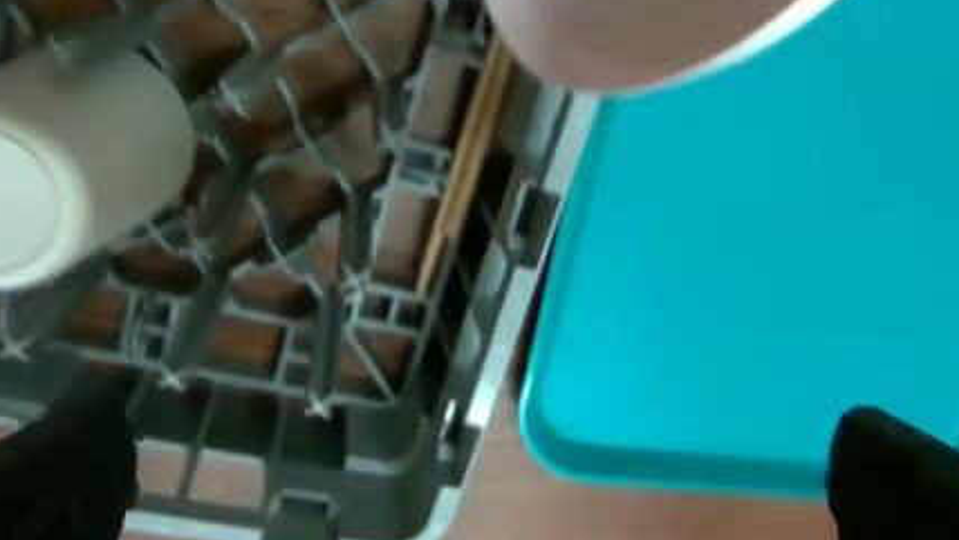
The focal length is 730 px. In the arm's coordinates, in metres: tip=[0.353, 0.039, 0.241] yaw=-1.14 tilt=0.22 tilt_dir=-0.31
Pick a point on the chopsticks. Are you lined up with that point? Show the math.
Chopsticks: at (467, 164)
Going straight down, the gripper lands at: (404, 96)
Gap right in the image ≈ 0.026 m
Gap up in the image ≈ -0.029 m
Image right, in the arm's axes = (cos(yaw), sin(yaw)) = (cos(-1.14), sin(-1.14)) = (0.418, -0.909)
Image up, in the arm's axes = (-sin(yaw), cos(yaw)) = (0.909, 0.418)
Move = gap right × image right + gap up × image up = 0.026 × (0.418, -0.909) + (-0.029) × (0.909, 0.418) = (-0.015, -0.036) m
Goal = tip + move = (0.353, 0.039) + (-0.015, -0.036) = (0.338, 0.003) m
Distance to move = √((-0.015)² + (-0.036)²) = 0.039 m
Lined up (within 0.02 m)? 0.039 ≥ 0.02, so no
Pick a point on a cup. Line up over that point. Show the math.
Cup: at (25, 187)
Going straight down, the gripper lands at: (404, 96)
Gap right in the image ≈ -0.111 m
Gap up in the image ≈ -0.005 m
Image right, in the arm's axes = (cos(yaw), sin(yaw)) = (cos(-1.14), sin(-1.14)) = (0.418, -0.909)
Image up, in the arm's axes = (-sin(yaw), cos(yaw)) = (0.909, 0.418)
Move = gap right × image right + gap up × image up = -0.111 × (0.418, -0.909) + (-0.005) × (0.909, 0.418) = (-0.051, 0.099) m
Goal = tip + move = (0.353, 0.039) + (-0.051, 0.099) = (0.302, 0.138) m
Distance to move = √((-0.051)² + 0.099²) = 0.111 m
Lined up before moving (within 0.02 m)? 0.111 ≥ 0.02, so no
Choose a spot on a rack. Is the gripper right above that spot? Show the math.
Rack: at (375, 435)
Going straight down, the gripper lands at: (404, 96)
Gap right in the image ≈ -0.018 m
Gap up in the image ≈ -0.157 m
Image right, in the arm's axes = (cos(yaw), sin(yaw)) = (cos(-1.14), sin(-1.14)) = (0.418, -0.909)
Image up, in the arm's axes = (-sin(yaw), cos(yaw)) = (0.909, 0.418)
Move = gap right × image right + gap up × image up = -0.018 × (0.418, -0.909) + (-0.157) × (0.909, 0.418) = (-0.150, -0.049) m
Goal = tip + move = (0.353, 0.039) + (-0.150, -0.049) = (0.203, -0.010) m
Distance to move = √((-0.150)² + (-0.049)²) = 0.158 m
Lined up (within 0.02 m)? 0.158 ≥ 0.02, so no
